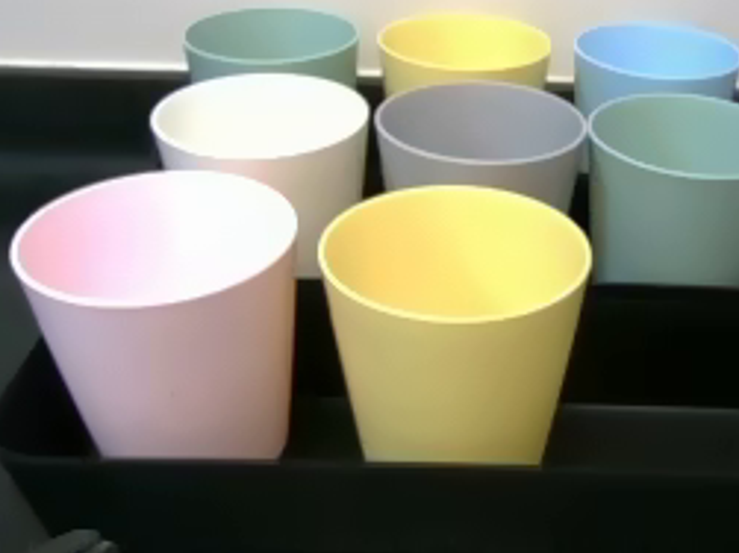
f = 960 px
sensor-to-point <646, 480> distance ... 25.4 cm
point <151, 419> camera depth ... 27.4 cm
point <646, 480> distance from point <504, 289> ... 7.3 cm
3D distance between point <151, 419> and point <219, 116> ... 13.7 cm
depth reading for point <219, 116> ... 36.9 cm
distance point <584, 345> to point <257, 257> ... 11.6 cm
point <584, 345> depth (from camera) ... 32.9 cm
